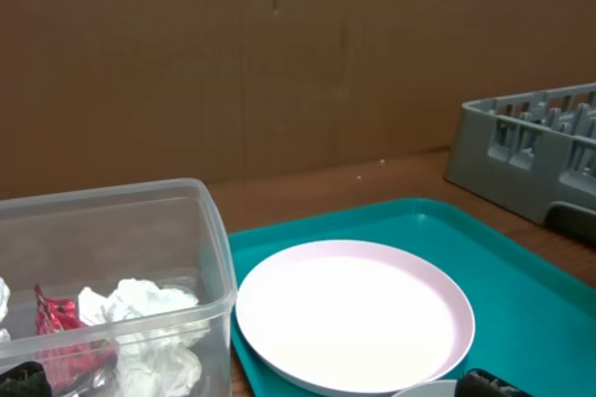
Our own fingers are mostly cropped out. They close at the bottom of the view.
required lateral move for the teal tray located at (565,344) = Right.
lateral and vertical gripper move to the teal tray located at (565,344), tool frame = Right by 24.0 cm; down by 14.5 cm.
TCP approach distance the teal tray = 18.5 cm.
